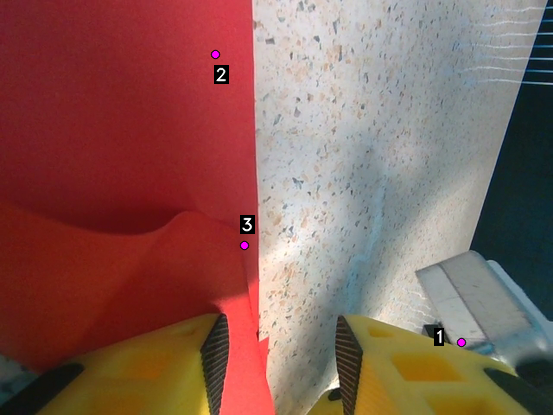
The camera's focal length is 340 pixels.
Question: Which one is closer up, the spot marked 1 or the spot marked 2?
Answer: spot marked 2

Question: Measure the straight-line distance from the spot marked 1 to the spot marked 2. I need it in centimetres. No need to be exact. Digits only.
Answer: 10

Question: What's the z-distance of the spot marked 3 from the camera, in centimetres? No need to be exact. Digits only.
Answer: 10

